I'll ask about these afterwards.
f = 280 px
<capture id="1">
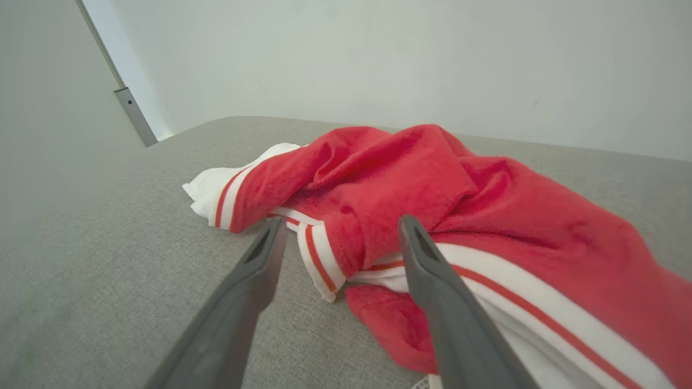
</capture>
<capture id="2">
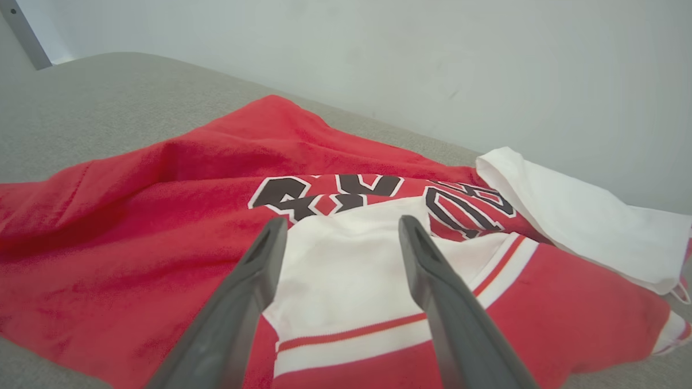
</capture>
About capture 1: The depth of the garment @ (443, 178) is 0.134 metres.
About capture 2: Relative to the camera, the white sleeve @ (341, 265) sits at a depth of 0.157 metres.
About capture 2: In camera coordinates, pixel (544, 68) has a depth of 0.379 metres.
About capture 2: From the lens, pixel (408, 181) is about 0.205 metres away.
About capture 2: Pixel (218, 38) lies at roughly 0.589 metres from the camera.
